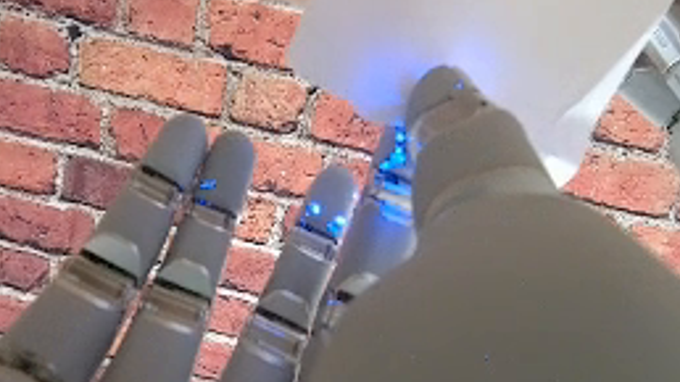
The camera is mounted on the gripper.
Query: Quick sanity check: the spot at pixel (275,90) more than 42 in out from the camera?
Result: no
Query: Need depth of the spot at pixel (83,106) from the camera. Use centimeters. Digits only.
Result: 72.5
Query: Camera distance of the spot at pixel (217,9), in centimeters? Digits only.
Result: 71.7
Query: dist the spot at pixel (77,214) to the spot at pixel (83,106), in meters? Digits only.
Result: 0.129
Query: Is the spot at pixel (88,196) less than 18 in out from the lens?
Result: no
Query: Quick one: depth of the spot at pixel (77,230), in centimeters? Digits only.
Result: 75.0
